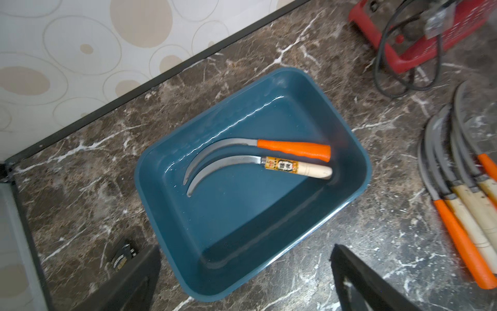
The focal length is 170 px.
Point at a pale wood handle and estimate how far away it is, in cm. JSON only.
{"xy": [301, 169], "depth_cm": 32.9}
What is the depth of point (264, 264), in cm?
25.8
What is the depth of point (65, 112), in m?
0.373
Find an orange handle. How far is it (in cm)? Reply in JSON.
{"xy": [293, 149], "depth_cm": 34.4}
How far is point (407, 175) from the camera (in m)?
0.354
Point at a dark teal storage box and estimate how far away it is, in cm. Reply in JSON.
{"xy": [242, 228], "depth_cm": 32.9}
